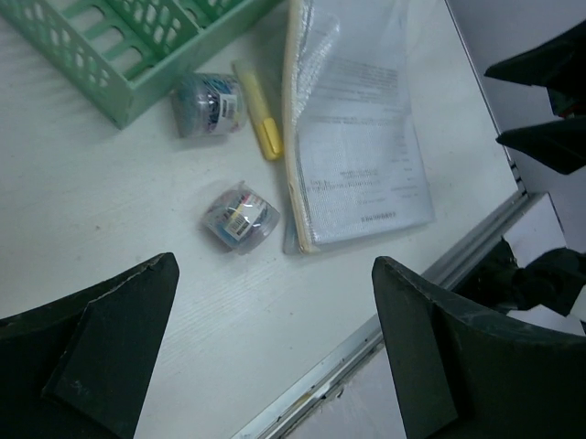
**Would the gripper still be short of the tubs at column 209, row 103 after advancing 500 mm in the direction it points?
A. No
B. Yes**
A

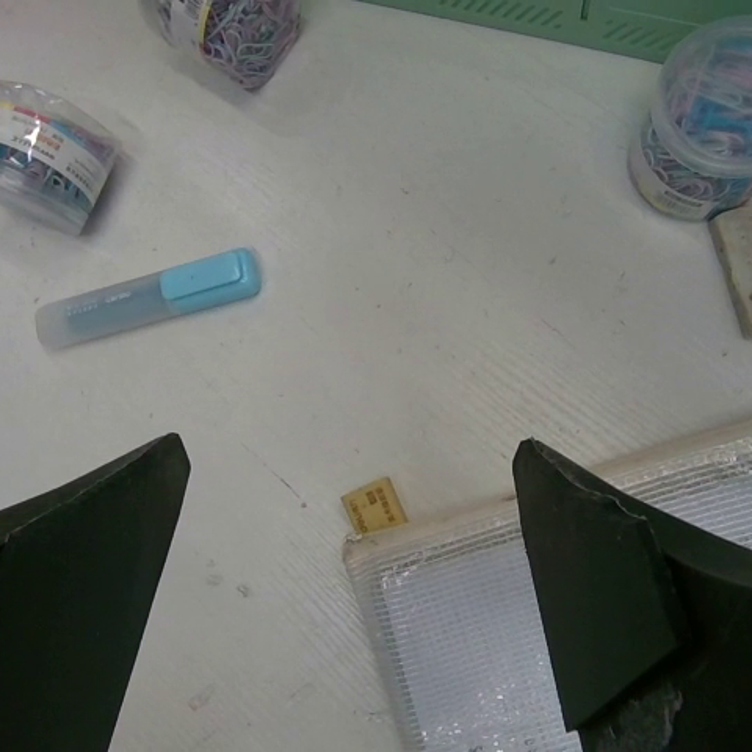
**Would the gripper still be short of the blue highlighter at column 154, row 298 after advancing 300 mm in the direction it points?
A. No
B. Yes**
A

